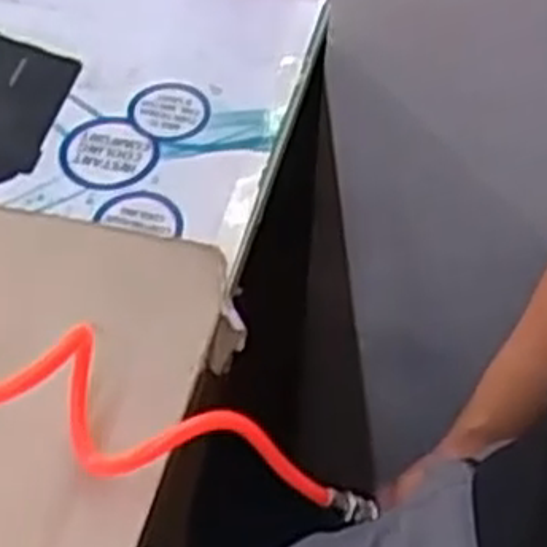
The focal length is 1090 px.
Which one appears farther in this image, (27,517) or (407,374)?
(407,374)

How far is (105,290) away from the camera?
63.2cm

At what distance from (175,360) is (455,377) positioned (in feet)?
1.501

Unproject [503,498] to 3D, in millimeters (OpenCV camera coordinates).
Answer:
(104, 102, 507)

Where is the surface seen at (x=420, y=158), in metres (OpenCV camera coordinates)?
(0.116, -0.091, 0.859)

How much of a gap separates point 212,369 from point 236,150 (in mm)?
163

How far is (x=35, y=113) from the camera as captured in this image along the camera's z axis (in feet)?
2.360

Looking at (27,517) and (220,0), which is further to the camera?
(220,0)

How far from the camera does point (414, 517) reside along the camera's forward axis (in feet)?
1.728

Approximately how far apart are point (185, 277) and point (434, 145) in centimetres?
30.1

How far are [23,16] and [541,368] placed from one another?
1.466ft

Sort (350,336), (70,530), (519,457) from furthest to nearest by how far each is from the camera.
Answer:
(350,336) → (70,530) → (519,457)

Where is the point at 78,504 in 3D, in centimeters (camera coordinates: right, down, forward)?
(-10.2, 12.0, 57.4)

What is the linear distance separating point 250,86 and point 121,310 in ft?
0.656

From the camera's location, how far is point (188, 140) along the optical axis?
0.709 m

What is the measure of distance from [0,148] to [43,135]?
0.033 meters

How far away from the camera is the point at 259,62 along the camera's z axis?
757 millimetres

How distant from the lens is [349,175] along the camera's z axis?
0.841 meters

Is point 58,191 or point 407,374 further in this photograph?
point 407,374

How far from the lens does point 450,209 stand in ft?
2.985

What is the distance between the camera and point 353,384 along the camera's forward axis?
99.3cm

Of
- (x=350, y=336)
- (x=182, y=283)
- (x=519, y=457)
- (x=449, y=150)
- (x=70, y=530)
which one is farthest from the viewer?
(x=350, y=336)

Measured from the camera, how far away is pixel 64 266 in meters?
0.636
